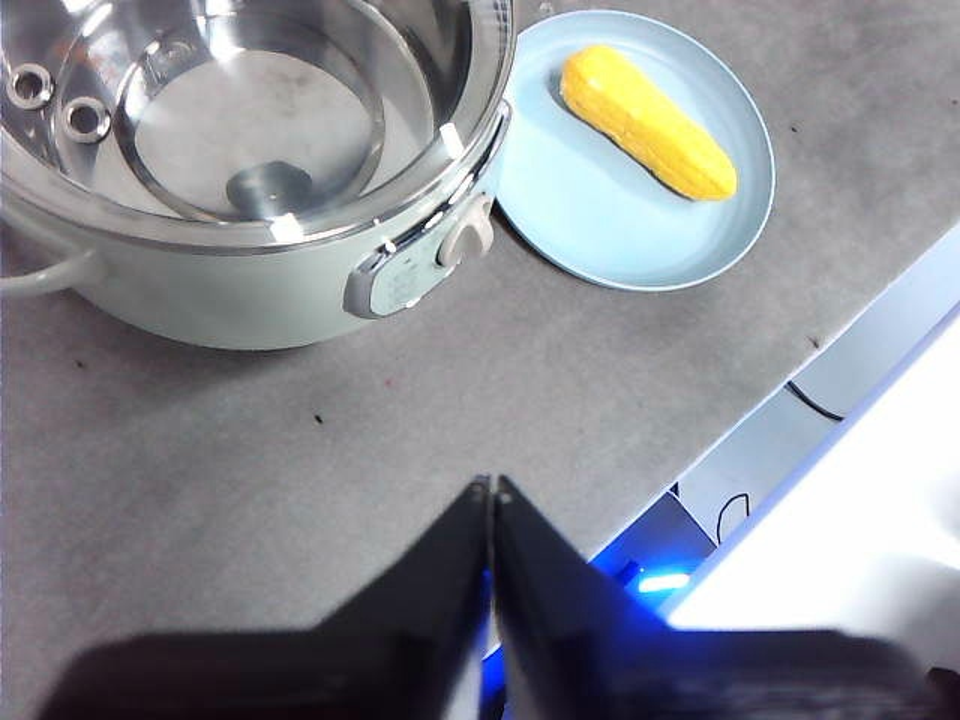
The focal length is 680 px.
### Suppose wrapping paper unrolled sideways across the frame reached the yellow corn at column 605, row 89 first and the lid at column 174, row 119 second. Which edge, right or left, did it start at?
right

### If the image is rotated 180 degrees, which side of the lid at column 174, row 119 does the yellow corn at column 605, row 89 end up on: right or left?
left

